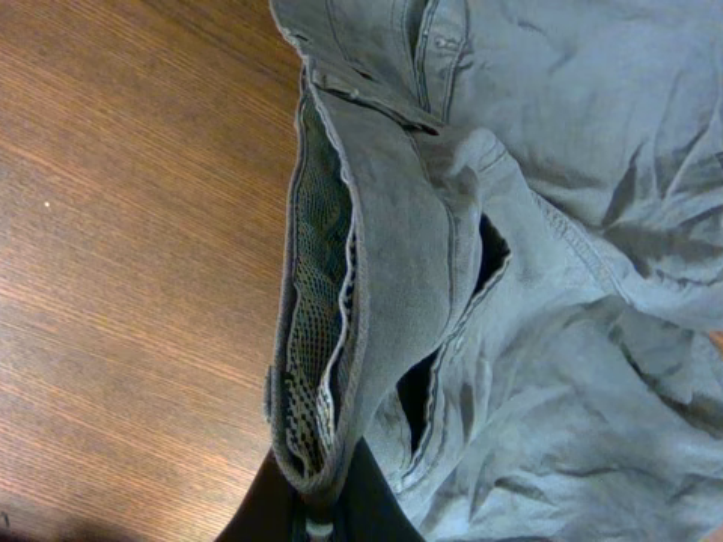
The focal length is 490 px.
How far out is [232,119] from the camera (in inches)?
11.37

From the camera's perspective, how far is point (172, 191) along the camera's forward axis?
284mm

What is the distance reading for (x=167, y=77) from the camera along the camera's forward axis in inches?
10.87

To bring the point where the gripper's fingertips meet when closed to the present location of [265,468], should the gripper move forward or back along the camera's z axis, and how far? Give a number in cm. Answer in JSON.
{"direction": "back", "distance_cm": 2.3}

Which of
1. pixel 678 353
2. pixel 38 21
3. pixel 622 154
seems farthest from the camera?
pixel 678 353

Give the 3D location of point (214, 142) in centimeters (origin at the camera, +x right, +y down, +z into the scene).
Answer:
(-8.9, -7.7, 28.7)

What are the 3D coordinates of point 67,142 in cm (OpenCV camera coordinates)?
(-16.8, -7.3, 26.5)

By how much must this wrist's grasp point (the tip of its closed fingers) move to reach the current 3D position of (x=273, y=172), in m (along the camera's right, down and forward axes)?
(-0.047, -0.095, 0.204)

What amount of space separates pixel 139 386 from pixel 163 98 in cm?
17.3

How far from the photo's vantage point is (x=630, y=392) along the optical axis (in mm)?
388

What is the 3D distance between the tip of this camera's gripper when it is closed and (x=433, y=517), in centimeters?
28.1

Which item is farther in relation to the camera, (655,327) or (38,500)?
(655,327)

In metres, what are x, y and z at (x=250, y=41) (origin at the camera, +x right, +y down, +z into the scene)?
(-0.067, -0.137, 0.287)

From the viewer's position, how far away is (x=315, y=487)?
0.224 ft

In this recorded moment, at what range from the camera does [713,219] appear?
378 millimetres

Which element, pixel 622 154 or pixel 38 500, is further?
pixel 622 154

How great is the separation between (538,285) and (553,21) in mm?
173

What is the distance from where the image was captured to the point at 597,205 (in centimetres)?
36.0

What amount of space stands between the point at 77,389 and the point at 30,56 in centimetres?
19.2

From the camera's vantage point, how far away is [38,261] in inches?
10.52

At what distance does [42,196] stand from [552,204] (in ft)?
1.071

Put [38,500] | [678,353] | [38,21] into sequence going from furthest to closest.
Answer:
[678,353]
[38,500]
[38,21]

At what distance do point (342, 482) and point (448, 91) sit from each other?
29.6 cm

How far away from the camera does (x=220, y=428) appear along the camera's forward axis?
0.306 metres

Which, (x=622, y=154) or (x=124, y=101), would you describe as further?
(x=622, y=154)

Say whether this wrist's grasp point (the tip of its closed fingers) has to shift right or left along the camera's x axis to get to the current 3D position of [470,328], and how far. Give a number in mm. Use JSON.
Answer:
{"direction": "right", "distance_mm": 82}

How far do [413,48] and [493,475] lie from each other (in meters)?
0.295
